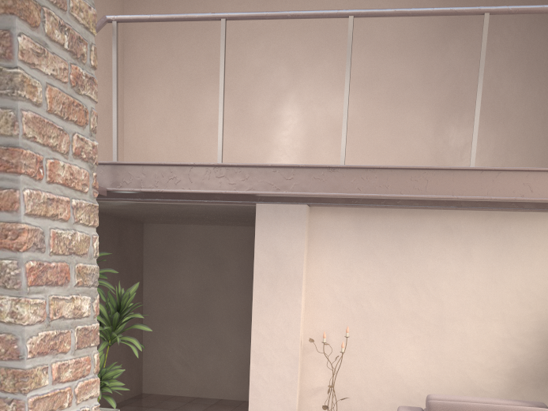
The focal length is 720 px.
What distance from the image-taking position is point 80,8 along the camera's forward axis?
1.96 meters

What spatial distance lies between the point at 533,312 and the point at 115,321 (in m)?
3.28

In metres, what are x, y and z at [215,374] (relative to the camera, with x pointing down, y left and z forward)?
(1.95, 0.71, 8.42)

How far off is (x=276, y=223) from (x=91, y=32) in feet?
12.7

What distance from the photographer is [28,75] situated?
1.69 m

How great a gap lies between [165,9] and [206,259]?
2564 mm

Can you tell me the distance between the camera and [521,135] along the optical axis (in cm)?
749

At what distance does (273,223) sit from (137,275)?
319 centimetres

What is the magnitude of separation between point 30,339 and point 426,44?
6.71 meters

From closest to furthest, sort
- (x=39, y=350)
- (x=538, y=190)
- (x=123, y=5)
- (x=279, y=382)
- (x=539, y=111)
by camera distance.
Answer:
(x=39, y=350) → (x=538, y=190) → (x=279, y=382) → (x=539, y=111) → (x=123, y=5)

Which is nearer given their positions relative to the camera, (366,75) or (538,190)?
(538,190)

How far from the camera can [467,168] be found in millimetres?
5042

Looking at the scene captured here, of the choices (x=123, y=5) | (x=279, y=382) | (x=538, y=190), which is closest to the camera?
(x=538, y=190)

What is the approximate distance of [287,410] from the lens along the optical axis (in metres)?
5.64

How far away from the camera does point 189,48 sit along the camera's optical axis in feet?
26.9

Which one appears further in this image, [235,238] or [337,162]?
[235,238]

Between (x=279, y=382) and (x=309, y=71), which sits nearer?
(x=279, y=382)

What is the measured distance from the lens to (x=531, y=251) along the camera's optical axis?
18.4 feet

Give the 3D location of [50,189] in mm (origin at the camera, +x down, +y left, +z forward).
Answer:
(-33, 522, 1766)

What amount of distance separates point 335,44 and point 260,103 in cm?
92

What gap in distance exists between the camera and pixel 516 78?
7.56 m

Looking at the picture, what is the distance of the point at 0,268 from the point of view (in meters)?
1.61

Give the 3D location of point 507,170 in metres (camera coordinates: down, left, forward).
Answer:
(-0.21, -1.54, 5.02)
